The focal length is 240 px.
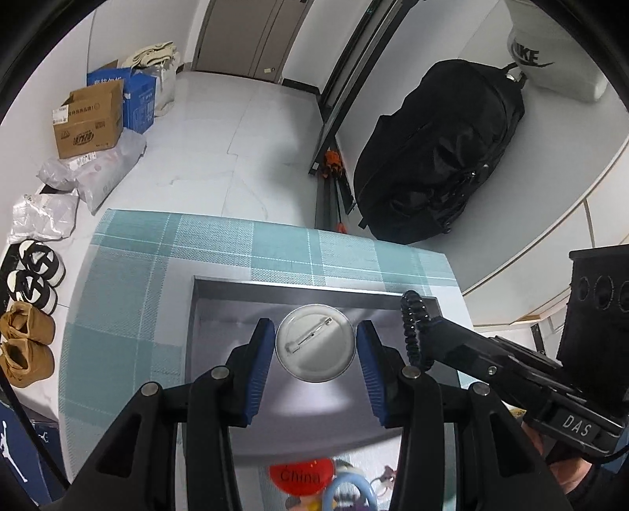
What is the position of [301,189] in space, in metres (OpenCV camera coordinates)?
(-0.053, -0.326, 0.968)

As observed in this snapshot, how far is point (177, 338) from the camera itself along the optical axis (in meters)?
0.150

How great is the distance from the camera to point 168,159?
2.604 ft

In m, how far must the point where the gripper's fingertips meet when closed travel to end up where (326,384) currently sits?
0.068

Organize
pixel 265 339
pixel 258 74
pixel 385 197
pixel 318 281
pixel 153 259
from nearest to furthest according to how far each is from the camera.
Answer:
pixel 265 339, pixel 153 259, pixel 318 281, pixel 385 197, pixel 258 74

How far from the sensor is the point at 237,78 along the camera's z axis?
1560 mm

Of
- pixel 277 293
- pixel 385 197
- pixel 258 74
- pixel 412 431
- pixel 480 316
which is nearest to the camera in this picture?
pixel 412 431

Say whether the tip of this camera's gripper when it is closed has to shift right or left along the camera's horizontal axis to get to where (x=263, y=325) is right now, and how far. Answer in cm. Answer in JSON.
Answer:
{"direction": "left", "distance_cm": 2.3}

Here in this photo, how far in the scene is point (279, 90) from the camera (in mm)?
1641

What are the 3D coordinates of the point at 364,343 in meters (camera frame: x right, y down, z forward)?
(0.022, 0.033, 0.101)

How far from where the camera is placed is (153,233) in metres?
0.183

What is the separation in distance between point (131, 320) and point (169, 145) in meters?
1.044

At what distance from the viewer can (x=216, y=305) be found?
0.480 feet

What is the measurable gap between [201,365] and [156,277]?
3.15 inches

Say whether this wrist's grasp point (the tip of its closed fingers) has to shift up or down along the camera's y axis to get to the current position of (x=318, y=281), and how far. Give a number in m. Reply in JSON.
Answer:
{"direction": "up", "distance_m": 0.022}

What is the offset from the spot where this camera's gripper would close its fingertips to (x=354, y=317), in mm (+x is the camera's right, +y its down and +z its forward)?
(31, 3, 50)

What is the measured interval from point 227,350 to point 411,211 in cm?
41.1

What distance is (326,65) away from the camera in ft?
5.242

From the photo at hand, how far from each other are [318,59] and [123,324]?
236.3 centimetres

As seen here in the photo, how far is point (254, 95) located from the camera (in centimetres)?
140.8

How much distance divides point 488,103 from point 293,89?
6.910 feet

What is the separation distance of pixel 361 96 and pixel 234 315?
1.243 metres

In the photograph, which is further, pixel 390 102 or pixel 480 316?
pixel 390 102

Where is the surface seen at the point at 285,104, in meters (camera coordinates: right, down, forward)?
(-0.209, -1.201, 1.474)

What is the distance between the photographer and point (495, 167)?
327 mm

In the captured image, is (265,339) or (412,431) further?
(265,339)

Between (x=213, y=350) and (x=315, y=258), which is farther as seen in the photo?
(x=315, y=258)
